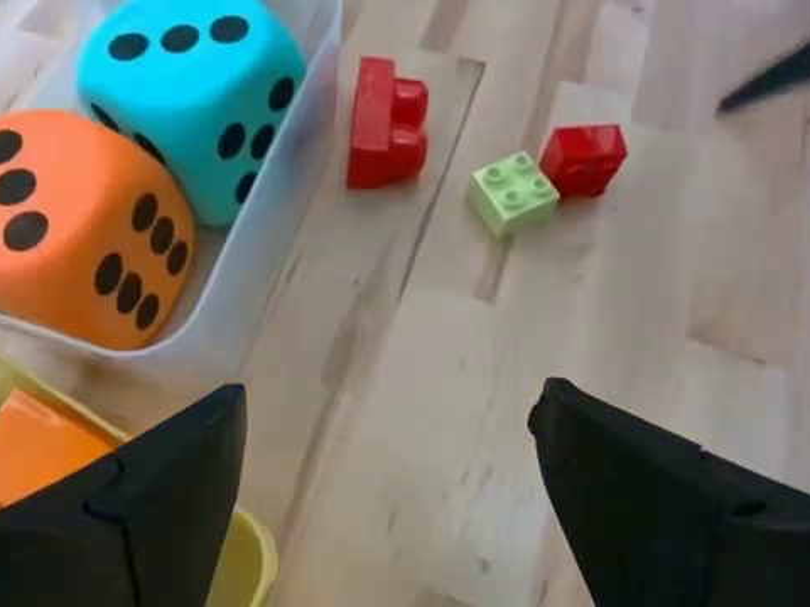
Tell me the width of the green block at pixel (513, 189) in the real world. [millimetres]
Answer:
roughly 37 mm
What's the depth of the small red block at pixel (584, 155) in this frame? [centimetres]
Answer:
roughly 25.9 cm
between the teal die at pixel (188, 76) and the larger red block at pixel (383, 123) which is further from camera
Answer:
the larger red block
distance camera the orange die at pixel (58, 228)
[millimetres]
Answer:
roughly 193 mm
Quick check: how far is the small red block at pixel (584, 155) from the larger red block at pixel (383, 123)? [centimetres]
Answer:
roughly 9.8 cm
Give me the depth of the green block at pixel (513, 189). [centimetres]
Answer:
roughly 26.4 cm
